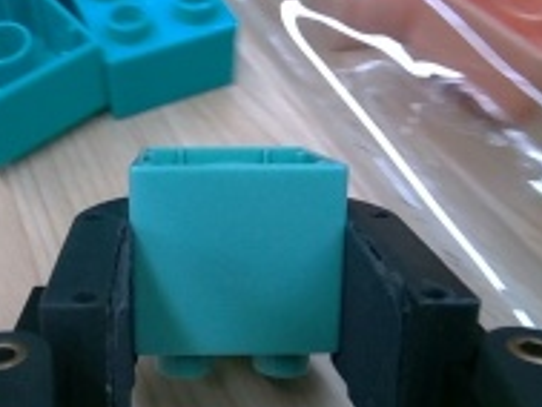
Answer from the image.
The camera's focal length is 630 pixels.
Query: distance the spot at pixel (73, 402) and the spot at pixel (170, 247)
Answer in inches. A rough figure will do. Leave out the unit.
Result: 1
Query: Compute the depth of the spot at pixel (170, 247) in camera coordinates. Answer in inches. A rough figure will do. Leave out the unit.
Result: 3
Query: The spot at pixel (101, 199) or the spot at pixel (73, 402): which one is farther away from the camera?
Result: spot at pixel (101, 199)
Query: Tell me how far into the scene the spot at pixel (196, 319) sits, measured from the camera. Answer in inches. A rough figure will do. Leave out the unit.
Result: 3
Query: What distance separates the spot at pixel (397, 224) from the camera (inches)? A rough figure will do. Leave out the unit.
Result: 3
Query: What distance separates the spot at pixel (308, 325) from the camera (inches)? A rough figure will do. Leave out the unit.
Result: 3
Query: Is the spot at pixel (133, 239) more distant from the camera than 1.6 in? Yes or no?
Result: yes
